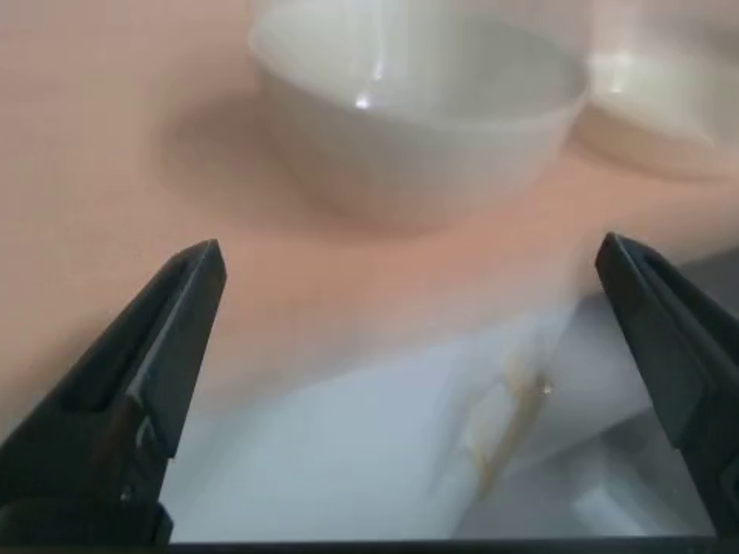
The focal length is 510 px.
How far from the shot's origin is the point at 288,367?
7.59 inches

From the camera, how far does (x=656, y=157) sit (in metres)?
0.30

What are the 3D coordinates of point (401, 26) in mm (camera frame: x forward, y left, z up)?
(277, -17, 137)

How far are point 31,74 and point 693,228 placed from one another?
1.342 ft

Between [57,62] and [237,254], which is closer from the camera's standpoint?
[237,254]

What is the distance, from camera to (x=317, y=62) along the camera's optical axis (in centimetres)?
25.8

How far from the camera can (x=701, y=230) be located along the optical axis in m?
0.28

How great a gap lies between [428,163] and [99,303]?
14.2cm

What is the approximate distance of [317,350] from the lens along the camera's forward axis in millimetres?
200

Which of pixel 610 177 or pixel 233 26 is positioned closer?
pixel 610 177

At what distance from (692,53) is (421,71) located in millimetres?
348

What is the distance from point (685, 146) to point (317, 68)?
0.708 ft

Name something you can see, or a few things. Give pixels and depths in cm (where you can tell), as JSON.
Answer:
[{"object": "deep cream bowl", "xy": [416, 119]}, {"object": "shallow cream dish", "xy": [685, 113], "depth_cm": 37.2}]

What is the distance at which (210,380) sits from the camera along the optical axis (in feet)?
0.60

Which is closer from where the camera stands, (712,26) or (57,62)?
(57,62)

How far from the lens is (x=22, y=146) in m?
0.27

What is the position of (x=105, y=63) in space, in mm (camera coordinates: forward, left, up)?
(338, 176, 142)

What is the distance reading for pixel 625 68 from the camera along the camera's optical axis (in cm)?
38.4
